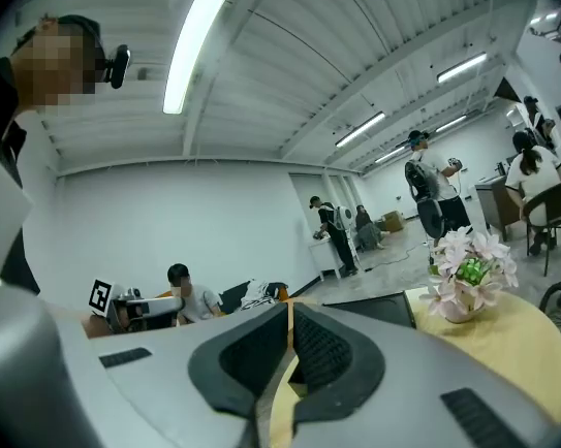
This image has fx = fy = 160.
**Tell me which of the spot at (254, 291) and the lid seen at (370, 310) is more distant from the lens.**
The spot at (254, 291), I'd say.

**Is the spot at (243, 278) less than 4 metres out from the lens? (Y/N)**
Y.

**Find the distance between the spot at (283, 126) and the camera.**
Around 2.52 metres.

